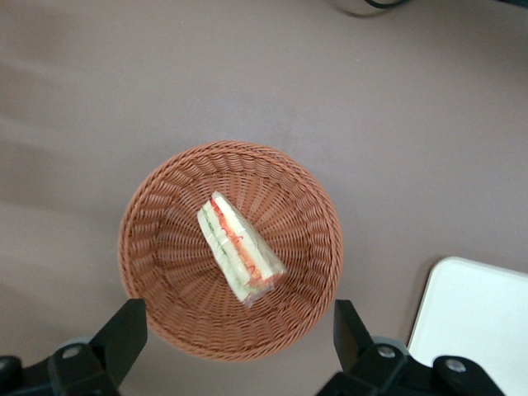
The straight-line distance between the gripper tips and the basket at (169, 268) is 32.4cm.
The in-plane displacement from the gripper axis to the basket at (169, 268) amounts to 12.5cm to the left and 9.1cm down.
